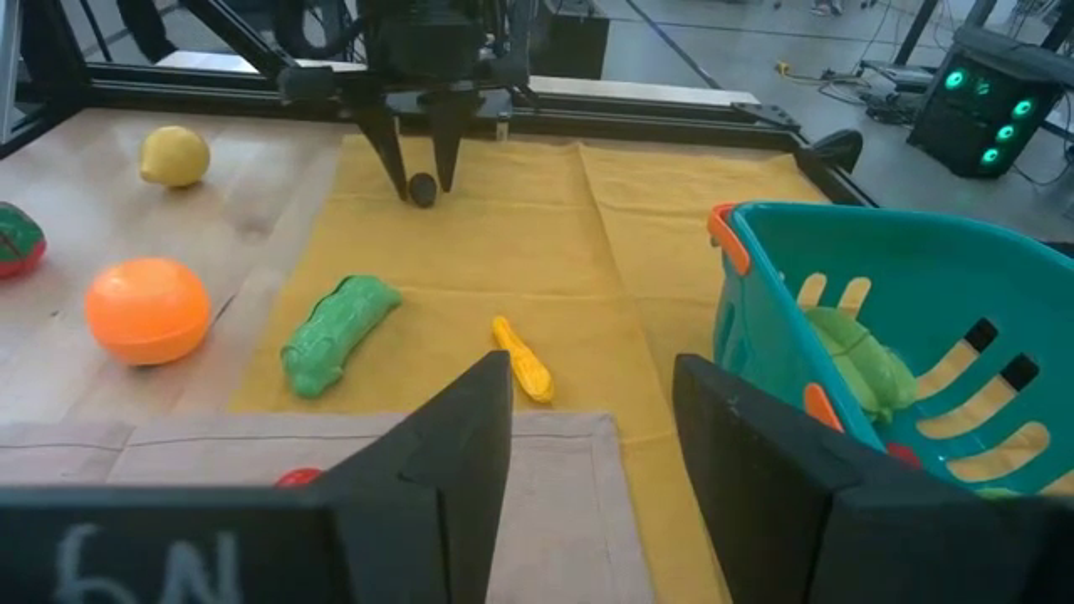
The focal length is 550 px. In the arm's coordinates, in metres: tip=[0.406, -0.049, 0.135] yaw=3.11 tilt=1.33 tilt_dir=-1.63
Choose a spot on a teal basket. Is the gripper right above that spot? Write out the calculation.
Teal basket: pixel (960, 275)
Spot straight below the gripper: below the picture
Offset right in the picture ≈ 0.226 m
Offset up in the picture ≈ 0.167 m
Picture right, in the arm's axes = (cos(yaw), sin(yaw)) = (cos(3.11), sin(3.11)) = (-1.000, 0.032)
Picture up, in the arm's axes = (-sin(yaw), cos(yaw)) = (-0.032, -1.000)
Move = offset right × picture right + offset up × picture up = 0.226 × (-1.000, 0.032) + 0.167 × (-0.032, -1.000) = (-0.231, -0.160) m
New position = tip + move = (0.406, -0.049) + (-0.231, -0.160) = (0.175, -0.209) m
Length of the move = √((-0.231)² + (-0.160)²) = 0.281 m
Lined up (within 0.02 m)? 0.281 ≥ 0.02, so no
